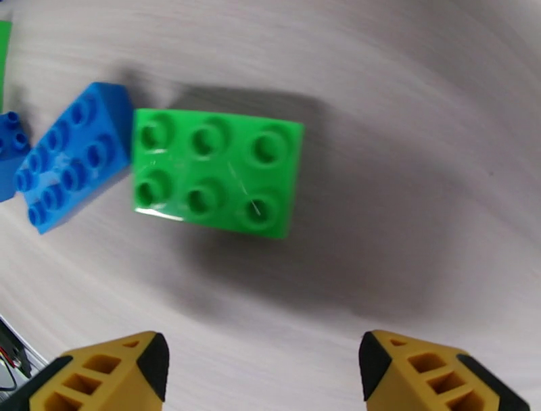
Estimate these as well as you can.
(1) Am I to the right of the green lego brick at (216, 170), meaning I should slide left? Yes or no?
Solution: Yes.
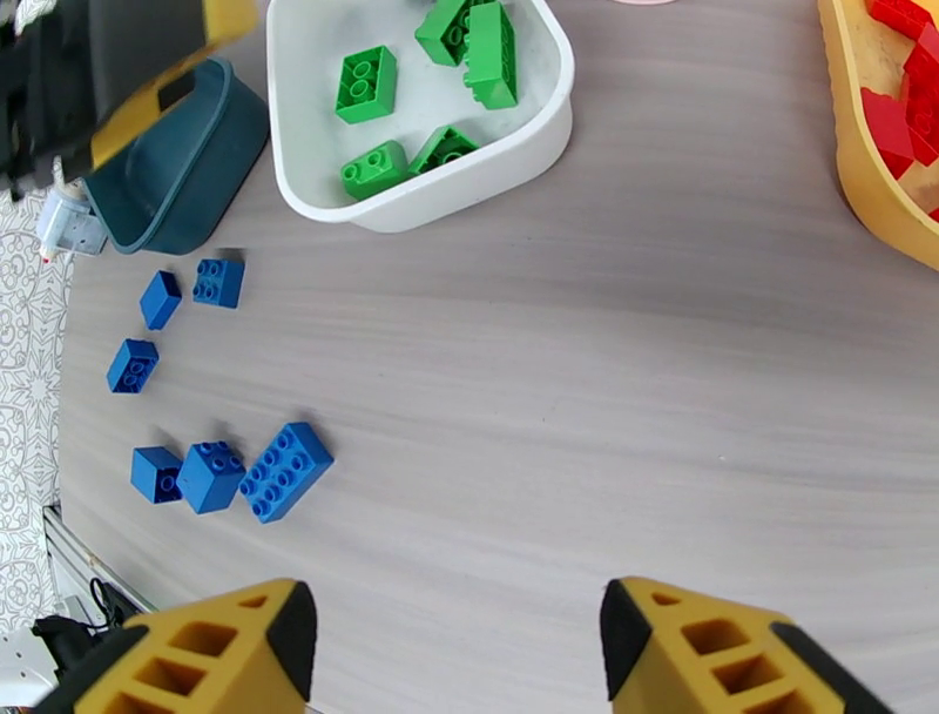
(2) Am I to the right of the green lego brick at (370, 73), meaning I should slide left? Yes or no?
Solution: Yes.
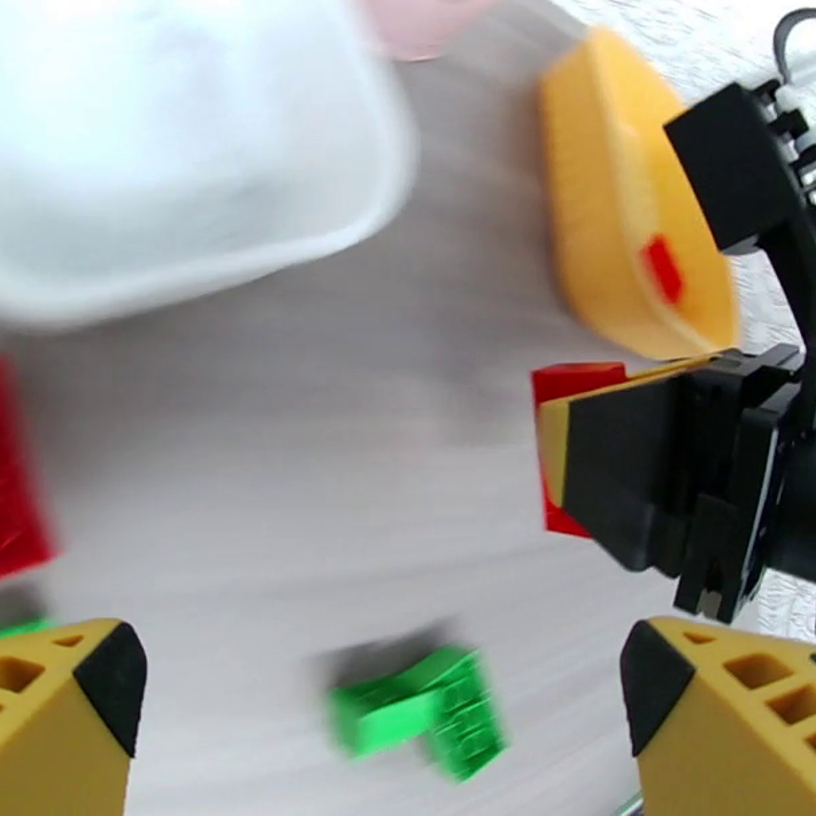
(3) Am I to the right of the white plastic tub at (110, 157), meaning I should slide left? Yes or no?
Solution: Yes.
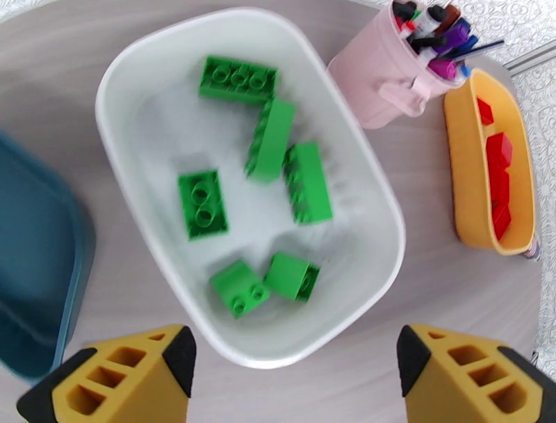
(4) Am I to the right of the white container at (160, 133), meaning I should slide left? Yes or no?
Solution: Yes.
